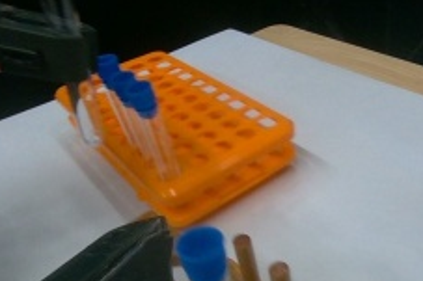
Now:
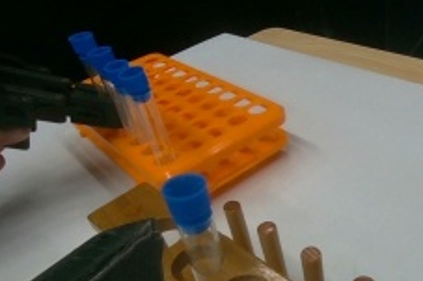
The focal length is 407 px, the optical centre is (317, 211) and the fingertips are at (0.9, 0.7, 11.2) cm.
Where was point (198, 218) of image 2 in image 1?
[211, 276]
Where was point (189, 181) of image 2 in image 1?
[204, 236]
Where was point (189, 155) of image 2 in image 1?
[195, 171]
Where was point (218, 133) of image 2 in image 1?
[226, 145]
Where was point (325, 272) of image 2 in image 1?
out of view
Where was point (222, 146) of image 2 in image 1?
[230, 162]
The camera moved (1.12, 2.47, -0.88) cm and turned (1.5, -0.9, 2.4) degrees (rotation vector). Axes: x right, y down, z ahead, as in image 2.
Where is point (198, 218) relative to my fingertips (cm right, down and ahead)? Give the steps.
Match in image 1: (211, 276)
Lens distortion: small
Without the rotation = (211, 276) rotated by (-1.5, 0.9, -2.4) degrees = (220, 291)
Shift in y = 291 - 218 = 73 px
Pixels from centre = 291 - 211 = 80 px
Depth = (focal length * move down - pixels from centre * move ahead) / shift = (407 * 2.47 - 80 * (-0.88)) / 73 = (1005.29 - (-70.4)) / 73 = 1075.69 / 73 = 14.7 cm
Right of the camera = (x - centre x) * depth / focal length = (198 - 317) * 14.7 / 407 = -4.3 cm
Down from the camera = (y - centre y) * depth / focal length = (218 - 211) * 14.7 / 407 = 0.3 cm
From the fingertips = (right, down, depth) - fingertips = (-4.3, 0.3, 14.7) - (0.9, 0.7, 11.2) = (-5.2, -0.4, 3.5) cm
Between the fingers? no
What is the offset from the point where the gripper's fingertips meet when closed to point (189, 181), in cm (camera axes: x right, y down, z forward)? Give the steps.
Match in image 1: (204, 236)
Lens distortion: small
Without the rotation = (204, 236) rotated by (-1.5, 0.9, -2.4) degrees = (212, 251)
Shift in y = 251 - 181 = 70 px
Pixels from centre = 251 - 211 = 40 px
Depth = (focal length * move down - pixels from centre * move ahead) / shift = (407 * 2.47 - 40 * (-0.88)) / 70 = (1005.29 - (-35.2)) / 70 = 1040.49 / 70 = 14.9 cm
Right of the camera = (x - centre x) * depth / focal length = (189 - 317) * 14.9 / 407 = -4.7 cm
Down from the camera = (y - centre y) * depth / focal length = (181 - 211) * 14.9 / 407 = -1.1 cm
From the fingertips = (right, down, depth) - fingertips = (-4.7, -1.1, 14.9) - (0.9, 0.7, 11.2) = (-5.6, -1.8, 3.7) cm
Between the fingers? no
